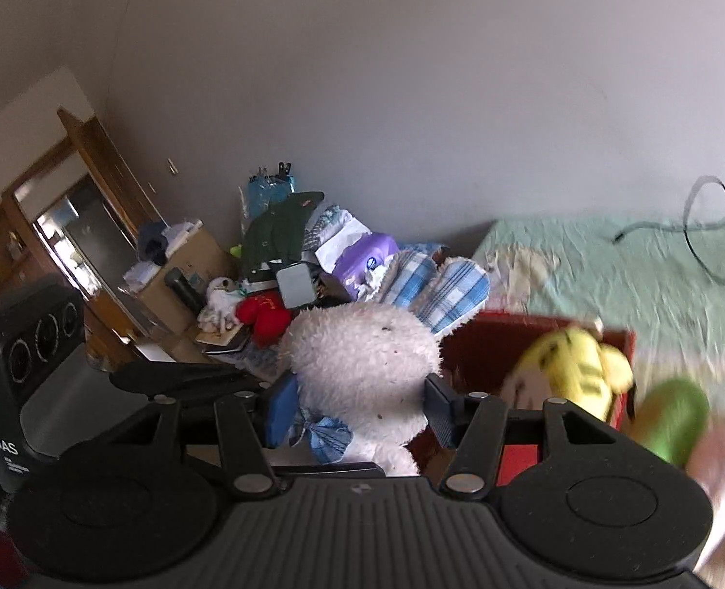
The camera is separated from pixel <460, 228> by 78.3cm.
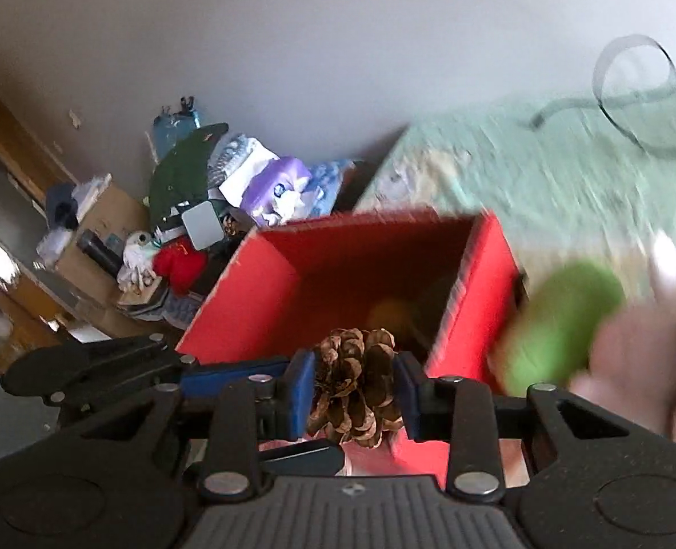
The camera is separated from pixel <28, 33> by 110.4cm.
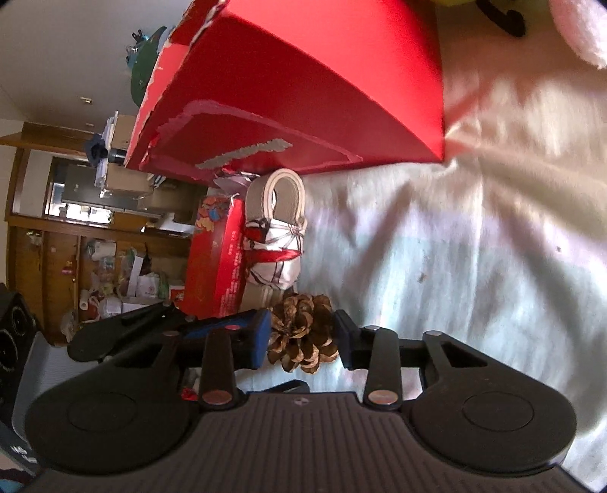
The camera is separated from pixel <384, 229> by 15.2cm.
